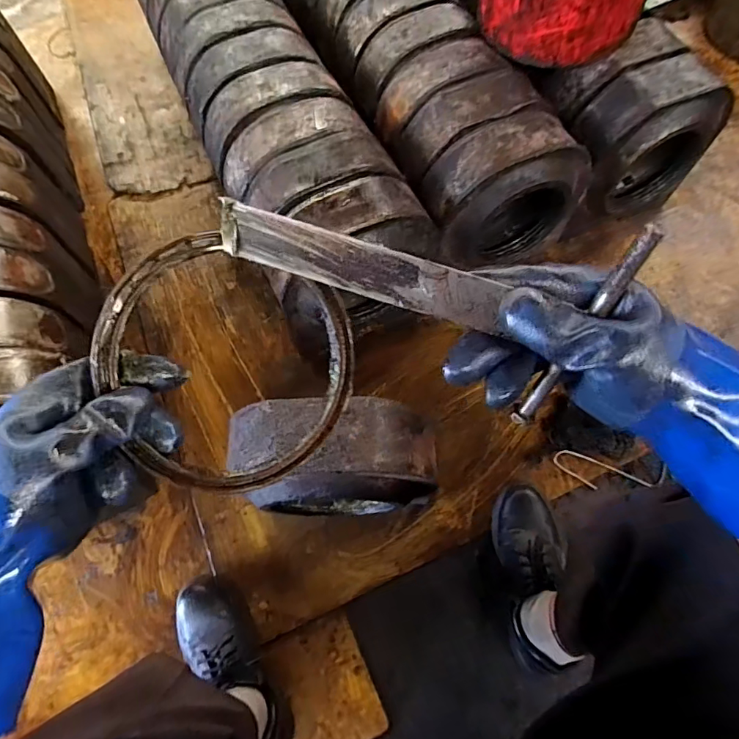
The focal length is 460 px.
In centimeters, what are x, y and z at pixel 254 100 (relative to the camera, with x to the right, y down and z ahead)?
(-19.4, -45.4, 78.3)

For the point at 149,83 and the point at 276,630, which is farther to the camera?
the point at 149,83

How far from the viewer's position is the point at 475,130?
75.5 centimetres

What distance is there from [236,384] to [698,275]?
102.9 cm

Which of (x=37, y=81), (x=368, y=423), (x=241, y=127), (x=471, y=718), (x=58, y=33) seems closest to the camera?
(x=368, y=423)

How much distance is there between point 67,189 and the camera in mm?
1031

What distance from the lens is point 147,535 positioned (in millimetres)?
812

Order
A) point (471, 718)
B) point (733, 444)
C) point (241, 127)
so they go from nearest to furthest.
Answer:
point (733, 444) < point (471, 718) < point (241, 127)

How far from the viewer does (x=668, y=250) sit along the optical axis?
1.046 metres

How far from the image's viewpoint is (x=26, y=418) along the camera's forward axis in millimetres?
280

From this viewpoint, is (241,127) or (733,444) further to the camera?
(241,127)

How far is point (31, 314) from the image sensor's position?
2.352 feet

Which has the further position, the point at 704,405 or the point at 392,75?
the point at 392,75

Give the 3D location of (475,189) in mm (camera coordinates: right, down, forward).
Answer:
(167, -284, 732)

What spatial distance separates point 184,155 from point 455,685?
4.124 feet

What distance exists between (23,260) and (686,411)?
0.917 m

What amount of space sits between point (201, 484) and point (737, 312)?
119.4 cm

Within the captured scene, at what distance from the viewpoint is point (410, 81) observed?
0.809 m

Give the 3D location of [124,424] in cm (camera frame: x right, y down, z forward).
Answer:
(-15.3, 3.5, 29.1)

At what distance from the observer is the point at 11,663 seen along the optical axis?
257 millimetres

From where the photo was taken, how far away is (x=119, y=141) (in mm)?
1157

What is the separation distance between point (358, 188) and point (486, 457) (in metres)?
0.498

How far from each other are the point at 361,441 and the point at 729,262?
3.277 feet
